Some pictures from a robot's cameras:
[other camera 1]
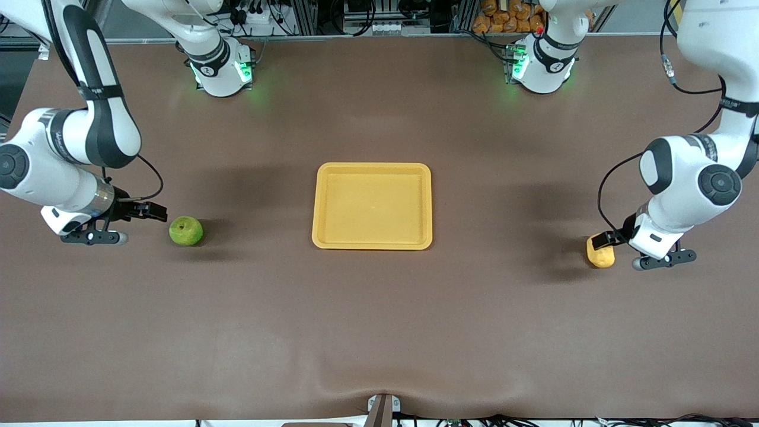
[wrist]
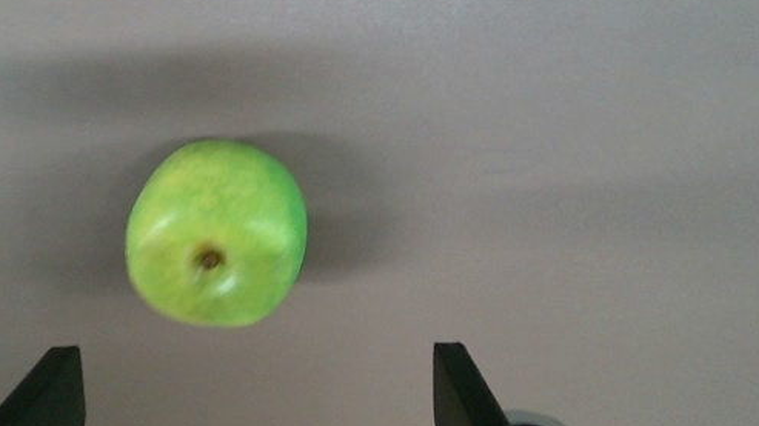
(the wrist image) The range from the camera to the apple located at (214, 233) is 0.243 m.
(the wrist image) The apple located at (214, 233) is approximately 0.076 m in width.
